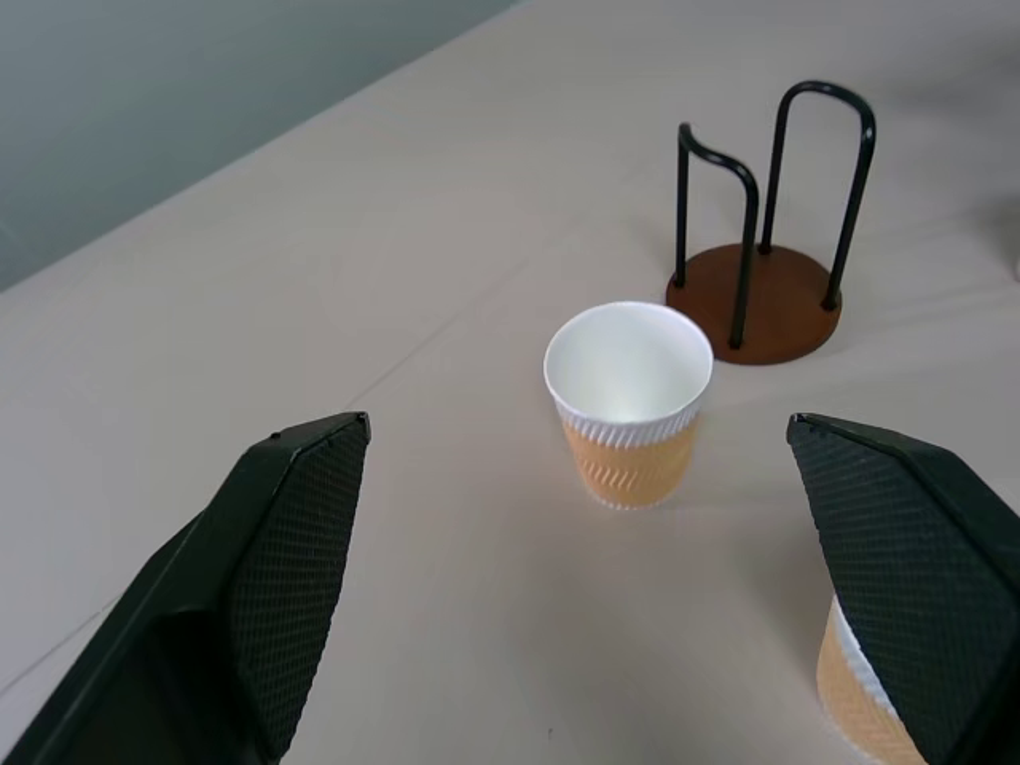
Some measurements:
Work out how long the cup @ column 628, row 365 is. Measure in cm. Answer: I'd say 9.5 cm.
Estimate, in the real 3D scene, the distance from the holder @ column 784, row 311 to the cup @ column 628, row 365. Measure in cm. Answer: It's about 13.5 cm.
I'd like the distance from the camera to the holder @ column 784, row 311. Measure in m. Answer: Looks like 0.379 m.
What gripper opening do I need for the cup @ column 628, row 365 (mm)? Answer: I'd say 67 mm.
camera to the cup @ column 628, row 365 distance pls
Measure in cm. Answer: 30.7 cm.
